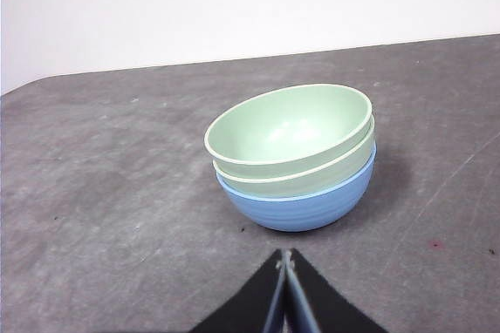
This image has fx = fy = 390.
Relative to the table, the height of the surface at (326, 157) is 8.0 cm.
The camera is 21.6 cm above the table.
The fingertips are 12.2 cm off the table.
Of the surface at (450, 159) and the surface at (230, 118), the surface at (450, 159) is lower.
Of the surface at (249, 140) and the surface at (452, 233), the surface at (249, 140) is higher.
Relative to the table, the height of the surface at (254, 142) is 4.6 cm.
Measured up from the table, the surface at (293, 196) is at 5.5 cm.
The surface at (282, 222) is 2.8 cm above the table.
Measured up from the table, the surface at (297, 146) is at 2.9 cm.
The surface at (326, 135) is 4.1 cm above the table.
